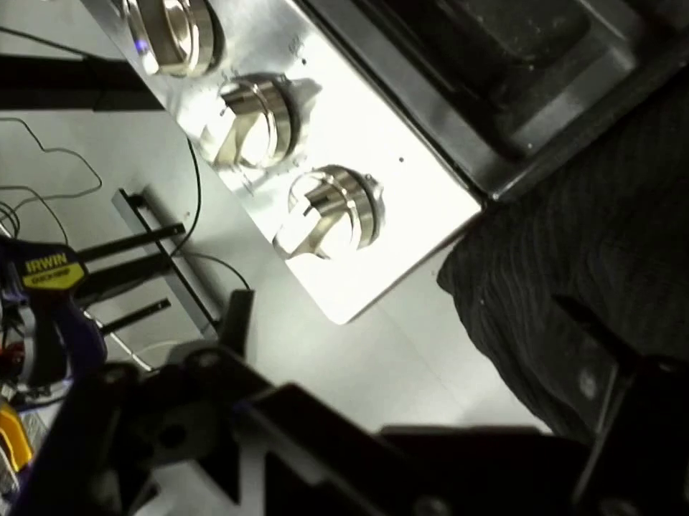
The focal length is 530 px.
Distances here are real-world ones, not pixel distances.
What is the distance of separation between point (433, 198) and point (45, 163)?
210.0 cm

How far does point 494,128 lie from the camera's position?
21.7 centimetres

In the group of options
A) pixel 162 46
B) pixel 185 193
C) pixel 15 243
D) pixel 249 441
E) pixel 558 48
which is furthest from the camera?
pixel 185 193

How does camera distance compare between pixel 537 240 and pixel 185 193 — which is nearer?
pixel 537 240

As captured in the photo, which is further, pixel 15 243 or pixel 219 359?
pixel 15 243

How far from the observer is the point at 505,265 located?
0.866ft

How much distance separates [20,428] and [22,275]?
9.13 inches

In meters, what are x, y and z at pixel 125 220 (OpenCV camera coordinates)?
(-0.767, -0.132, 1.790)

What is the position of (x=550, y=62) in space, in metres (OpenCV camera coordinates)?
(0.082, -0.079, 0.220)

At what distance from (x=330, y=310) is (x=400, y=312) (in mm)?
1092

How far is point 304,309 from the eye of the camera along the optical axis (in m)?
1.560

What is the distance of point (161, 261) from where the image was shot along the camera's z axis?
162.8 cm

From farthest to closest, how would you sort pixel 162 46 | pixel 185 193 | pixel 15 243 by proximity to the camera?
pixel 185 193
pixel 15 243
pixel 162 46

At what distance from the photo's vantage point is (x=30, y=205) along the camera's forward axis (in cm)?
206.2

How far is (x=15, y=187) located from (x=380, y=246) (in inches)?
89.85

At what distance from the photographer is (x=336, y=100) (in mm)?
260

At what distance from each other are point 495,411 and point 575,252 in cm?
121.1

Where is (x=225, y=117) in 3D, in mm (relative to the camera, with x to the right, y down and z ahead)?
(-60, -71, 262)

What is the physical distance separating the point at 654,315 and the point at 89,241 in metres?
2.054

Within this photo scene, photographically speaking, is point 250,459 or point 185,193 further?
point 185,193

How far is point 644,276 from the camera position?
0.681 ft

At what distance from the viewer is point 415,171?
0.814 feet

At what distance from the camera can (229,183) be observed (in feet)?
1.137
